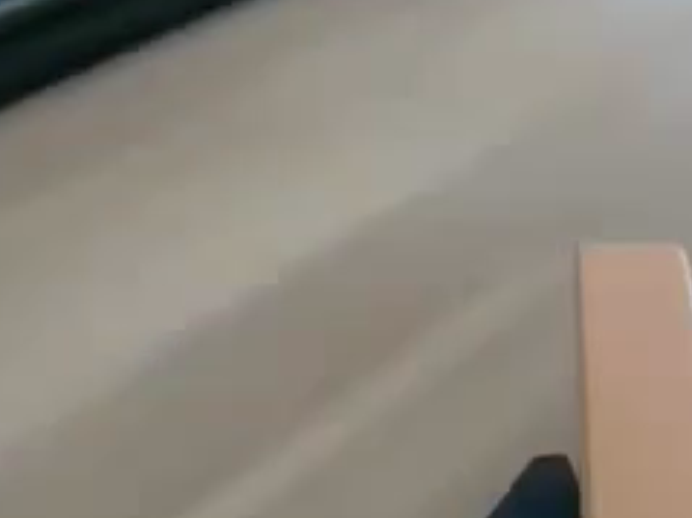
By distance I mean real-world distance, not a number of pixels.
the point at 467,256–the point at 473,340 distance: 0.04 m
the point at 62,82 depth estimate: 0.38 m
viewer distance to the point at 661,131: 0.43 m
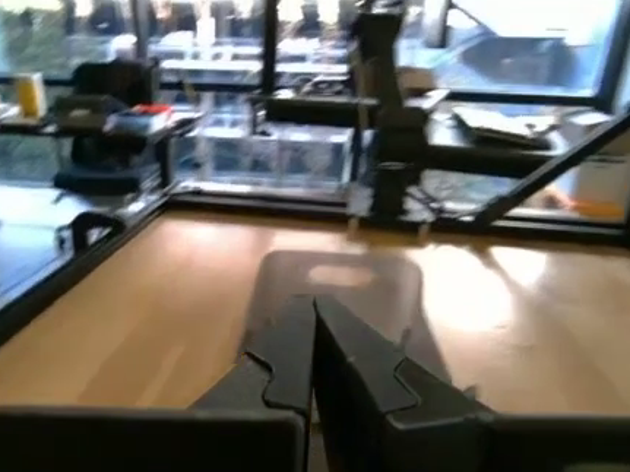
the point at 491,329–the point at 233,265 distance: 0.30 m
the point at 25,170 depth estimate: 3.40 m
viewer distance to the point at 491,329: 0.50 m
